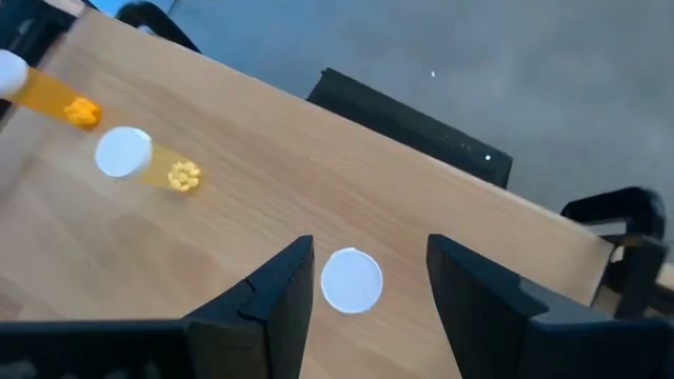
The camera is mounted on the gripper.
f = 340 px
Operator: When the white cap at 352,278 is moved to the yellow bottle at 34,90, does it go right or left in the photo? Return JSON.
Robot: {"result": "left"}
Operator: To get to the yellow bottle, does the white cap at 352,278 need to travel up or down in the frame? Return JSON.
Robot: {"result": "up"}
